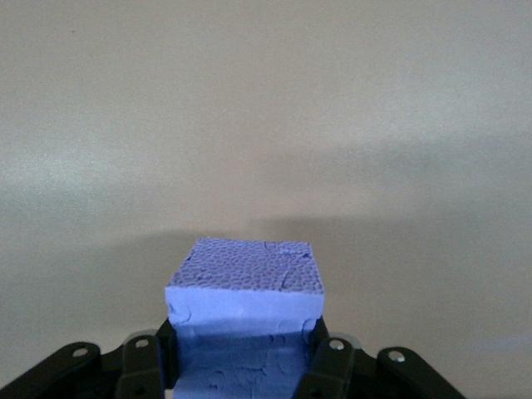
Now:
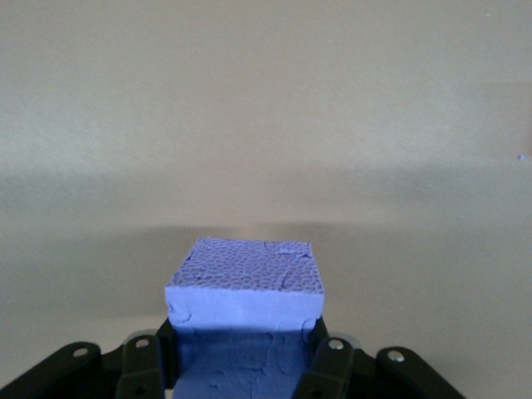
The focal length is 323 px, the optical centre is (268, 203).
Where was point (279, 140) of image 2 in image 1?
[367, 175]
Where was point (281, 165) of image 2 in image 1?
[370, 200]
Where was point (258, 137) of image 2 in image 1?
[346, 175]
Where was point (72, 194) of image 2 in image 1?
[171, 249]
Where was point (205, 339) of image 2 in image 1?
moved
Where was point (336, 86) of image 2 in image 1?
[418, 116]
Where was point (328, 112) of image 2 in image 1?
[412, 143]
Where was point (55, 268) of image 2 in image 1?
[159, 321]
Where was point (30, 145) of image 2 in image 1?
[127, 206]
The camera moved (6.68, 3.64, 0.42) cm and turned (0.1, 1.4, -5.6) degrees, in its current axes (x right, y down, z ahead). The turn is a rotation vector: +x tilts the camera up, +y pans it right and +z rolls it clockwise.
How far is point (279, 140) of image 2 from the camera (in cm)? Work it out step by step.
In image 1: (367, 175)
Lens distortion: small
Without the rotation = (367, 175) rotated by (-0.1, -1.4, 5.6) degrees = (361, 185)
Parallax in x = 361 - 279 = 82 px
Pixels from centre = 361 - 268 = 93 px
Depth = (focal length * move right - pixels from centre * move ahead) / parallax = (323 * 6.68 - 93 * 0.42) / 82 = (2157.64 - 39.06) / 82 = 2118.58 / 82 = 25.8 cm
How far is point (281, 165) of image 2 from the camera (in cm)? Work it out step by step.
In image 1: (370, 200)
Lens distortion: small
Without the rotation = (370, 200) rotated by (-0.1, -1.4, 5.6) degrees = (361, 210)
Parallax in x = 361 - 281 = 80 px
Pixels from centre = 361 - 268 = 93 px
Depth = (focal length * move right - pixels from centre * move ahead) / parallax = (323 * 6.68 - 93 * 0.42) / 80 = (2157.64 - 39.06) / 80 = 2118.58 / 80 = 26.5 cm
